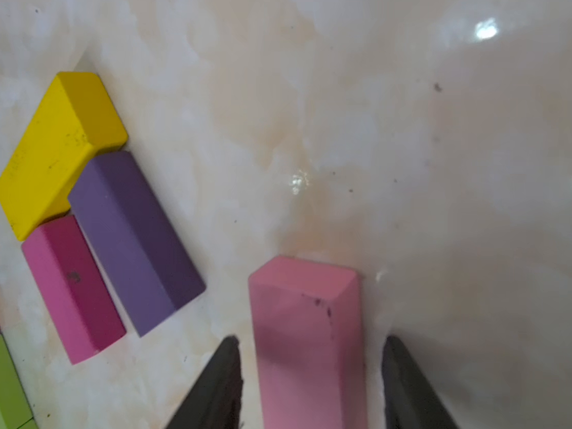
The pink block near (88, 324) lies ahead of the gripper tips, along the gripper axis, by 4.5 centimeters.
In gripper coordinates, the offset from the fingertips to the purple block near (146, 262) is 6.2 centimeters left, 0.6 centimeters up and 3.2 centimeters forward.
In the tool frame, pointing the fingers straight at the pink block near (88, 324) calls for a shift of 10.5 centimeters left and 4.0 centimeters down.
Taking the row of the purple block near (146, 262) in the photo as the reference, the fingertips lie below it.
